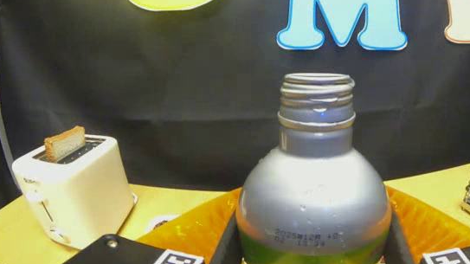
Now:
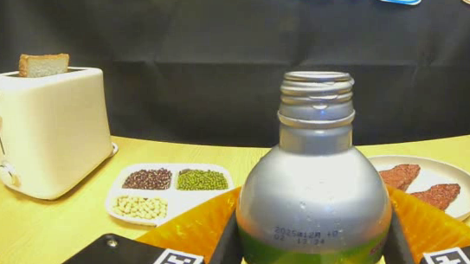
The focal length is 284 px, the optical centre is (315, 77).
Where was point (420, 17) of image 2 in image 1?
[405, 62]
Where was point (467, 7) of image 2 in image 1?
[453, 46]
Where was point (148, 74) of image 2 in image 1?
[154, 130]
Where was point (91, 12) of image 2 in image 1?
[93, 70]
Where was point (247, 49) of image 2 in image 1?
[243, 106]
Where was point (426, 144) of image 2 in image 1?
[406, 181]
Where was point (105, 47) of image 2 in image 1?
[109, 106]
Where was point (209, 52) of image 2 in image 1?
[208, 109]
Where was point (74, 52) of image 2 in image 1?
[82, 111]
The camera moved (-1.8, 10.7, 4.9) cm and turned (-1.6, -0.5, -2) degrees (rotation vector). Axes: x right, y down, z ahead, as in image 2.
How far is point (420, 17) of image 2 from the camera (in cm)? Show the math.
Same point in image 1: (405, 62)
Lens distortion: too large to triangulate
Estimated depth ≈ 61.6 cm
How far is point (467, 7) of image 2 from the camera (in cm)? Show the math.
Same point in image 1: (453, 46)
Lens distortion: too large to triangulate
Estimated depth ≈ 65.7 cm
